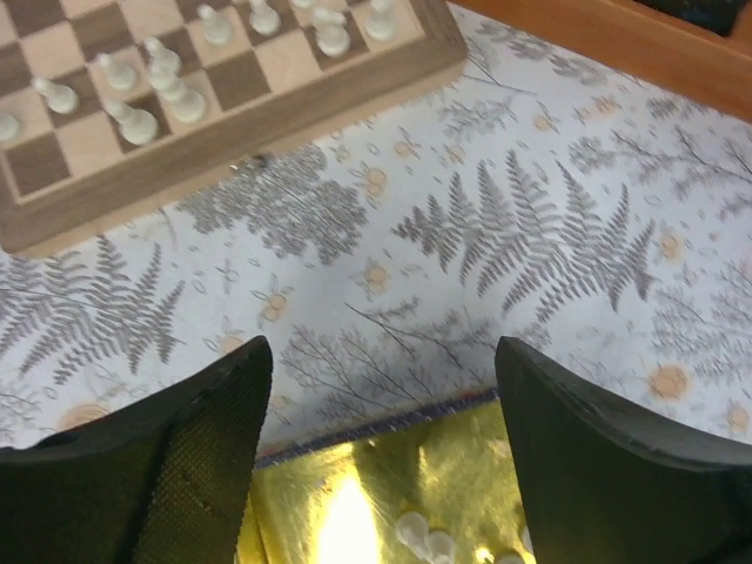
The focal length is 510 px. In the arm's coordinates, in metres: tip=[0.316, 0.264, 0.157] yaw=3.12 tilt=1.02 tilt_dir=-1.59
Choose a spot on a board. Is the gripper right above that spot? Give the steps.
Board: pixel (66, 181)
Where the gripper would land: (390, 357)
Error right in the image ~ -0.182 m
Error up in the image ~ 0.097 m
Image right, in the arm's axes = (cos(yaw), sin(yaw)) = (cos(3.12), sin(3.12)) = (-1.000, 0.022)
Image up, in the arm's axes = (-sin(yaw), cos(yaw)) = (-0.022, -1.000)
Move = error right * image right + error up * image up = -0.182 * (-1.000, 0.022) + 0.097 * (-0.022, -1.000) = (0.180, -0.101) m
Target = tip + move = (0.316, 0.264) + (0.180, -0.101) = (0.496, 0.163) m
Length of the move = sqrt(0.180**2 + (-0.101)**2) = 0.206 m
Lined up (within 0.02 m)? 0.206 >= 0.02, so no
